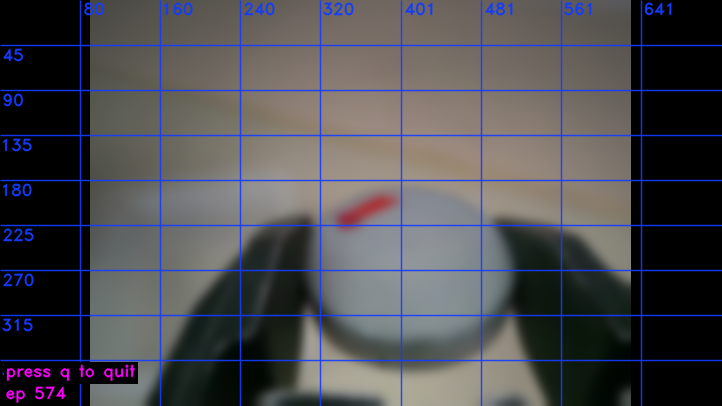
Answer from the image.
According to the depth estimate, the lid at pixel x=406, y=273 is 84 millimeters from the camera.
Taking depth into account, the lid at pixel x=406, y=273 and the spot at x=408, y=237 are 11 millimeters apart.
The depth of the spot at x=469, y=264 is 86 millimeters.
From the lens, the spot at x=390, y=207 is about 101 millimeters away.
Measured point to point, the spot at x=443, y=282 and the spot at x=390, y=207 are 26 millimeters apart.
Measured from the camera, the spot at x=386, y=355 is 75 millimeters away.
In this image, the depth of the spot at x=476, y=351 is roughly 77 millimeters.
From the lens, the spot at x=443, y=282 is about 82 millimeters away.
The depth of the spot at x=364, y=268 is 86 millimeters.
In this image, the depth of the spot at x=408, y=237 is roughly 92 millimeters.
